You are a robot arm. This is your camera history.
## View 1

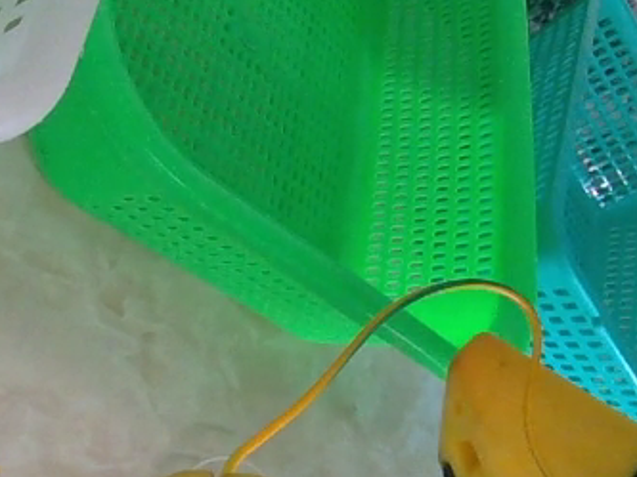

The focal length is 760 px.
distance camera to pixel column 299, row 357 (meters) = 0.384
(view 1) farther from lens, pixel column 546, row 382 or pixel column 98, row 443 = pixel column 98, row 443
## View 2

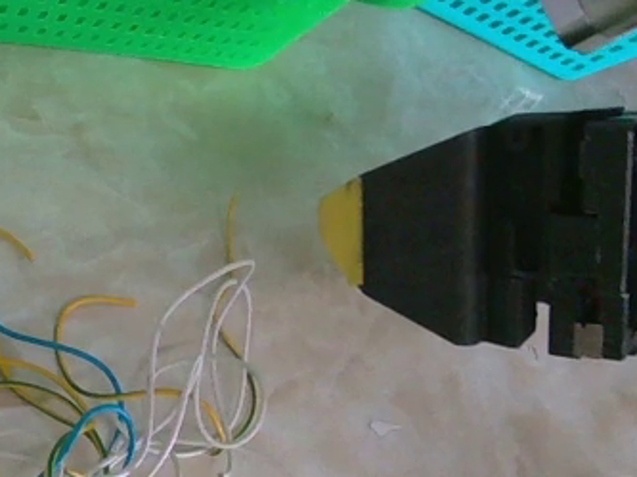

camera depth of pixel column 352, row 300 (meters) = 0.328
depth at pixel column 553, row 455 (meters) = 0.357
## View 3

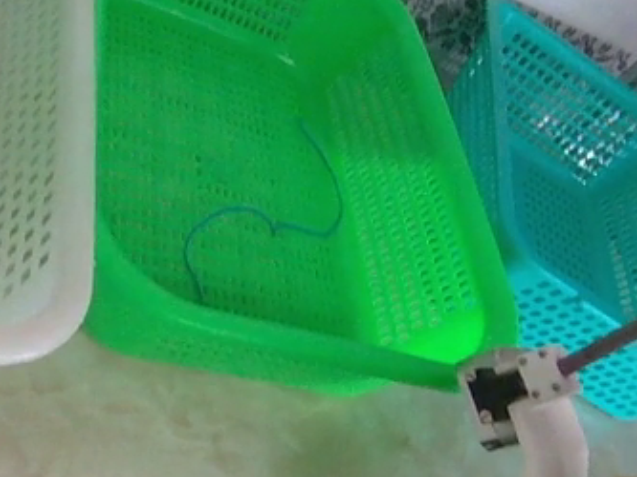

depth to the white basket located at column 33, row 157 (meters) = 0.325
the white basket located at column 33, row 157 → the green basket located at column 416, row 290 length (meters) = 0.256
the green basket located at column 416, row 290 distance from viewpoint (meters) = 0.484
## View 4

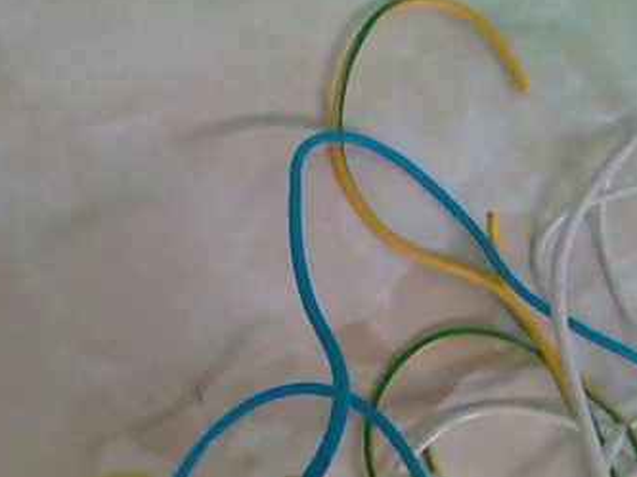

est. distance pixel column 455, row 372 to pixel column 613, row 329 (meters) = 0.038
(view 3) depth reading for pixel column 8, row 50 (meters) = 0.397
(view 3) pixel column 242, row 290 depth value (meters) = 0.459
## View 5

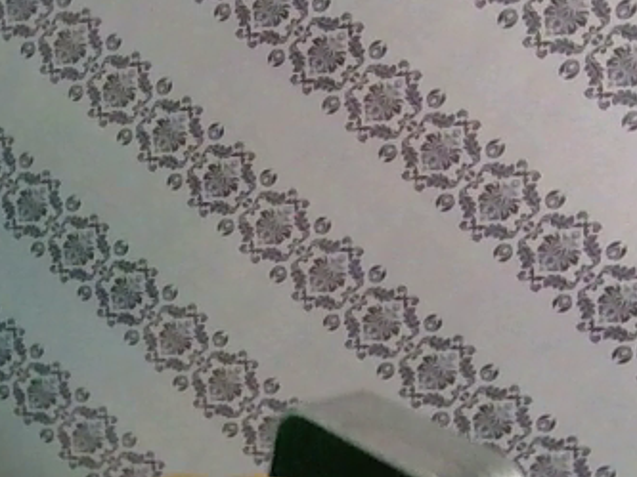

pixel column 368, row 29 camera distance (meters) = 0.602
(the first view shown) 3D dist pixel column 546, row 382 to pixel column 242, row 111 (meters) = 0.235
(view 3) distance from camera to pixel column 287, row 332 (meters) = 0.331
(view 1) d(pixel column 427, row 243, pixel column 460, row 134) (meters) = 0.070
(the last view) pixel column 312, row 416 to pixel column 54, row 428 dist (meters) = 0.605
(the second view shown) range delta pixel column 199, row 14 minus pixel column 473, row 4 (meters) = -0.177
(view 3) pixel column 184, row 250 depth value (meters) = 0.448
